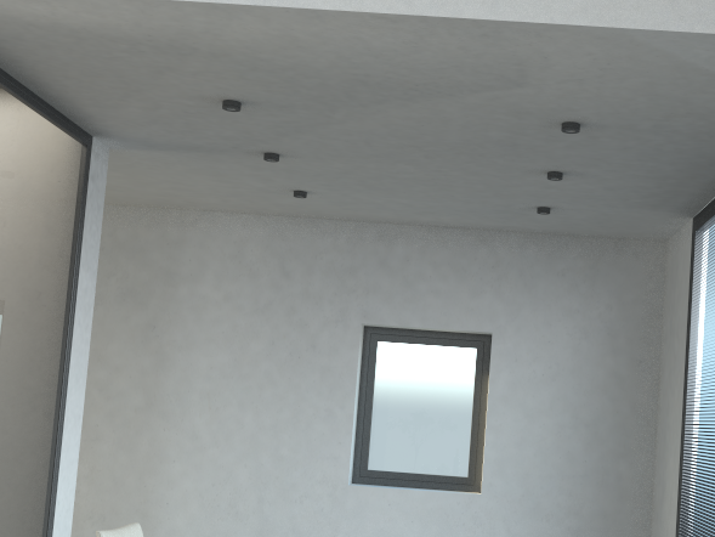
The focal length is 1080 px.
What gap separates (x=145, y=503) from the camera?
7374 millimetres

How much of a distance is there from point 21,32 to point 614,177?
2.94 meters

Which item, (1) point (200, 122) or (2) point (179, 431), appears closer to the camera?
(1) point (200, 122)

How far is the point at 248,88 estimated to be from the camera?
4.58 m

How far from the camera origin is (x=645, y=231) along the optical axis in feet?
22.7

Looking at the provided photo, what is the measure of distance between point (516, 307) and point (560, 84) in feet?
10.9

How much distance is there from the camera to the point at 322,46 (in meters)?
3.98

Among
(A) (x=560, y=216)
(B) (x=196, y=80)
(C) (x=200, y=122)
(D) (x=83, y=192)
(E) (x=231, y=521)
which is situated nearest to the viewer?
(B) (x=196, y=80)

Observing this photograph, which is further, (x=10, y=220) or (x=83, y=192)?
(x=83, y=192)

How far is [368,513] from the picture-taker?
23.6ft

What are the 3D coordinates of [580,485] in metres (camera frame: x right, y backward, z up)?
(1.50, -7.07, -1.45)

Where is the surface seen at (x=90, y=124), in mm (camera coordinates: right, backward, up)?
(-1300, -5456, 699)

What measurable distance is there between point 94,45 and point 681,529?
4.01 metres

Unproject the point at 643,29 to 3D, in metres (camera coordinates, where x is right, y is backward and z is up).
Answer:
(0.93, -3.49, 0.78)

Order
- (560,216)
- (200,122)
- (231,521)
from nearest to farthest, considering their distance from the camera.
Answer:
(200,122)
(560,216)
(231,521)

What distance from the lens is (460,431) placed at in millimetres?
7418

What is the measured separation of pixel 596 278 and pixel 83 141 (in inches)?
138

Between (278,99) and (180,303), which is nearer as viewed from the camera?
(278,99)

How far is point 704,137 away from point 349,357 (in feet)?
11.0

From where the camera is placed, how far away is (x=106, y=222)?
7676mm

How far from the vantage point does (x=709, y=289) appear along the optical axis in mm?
5779

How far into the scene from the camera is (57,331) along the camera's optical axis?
538 cm

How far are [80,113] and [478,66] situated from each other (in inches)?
84.7
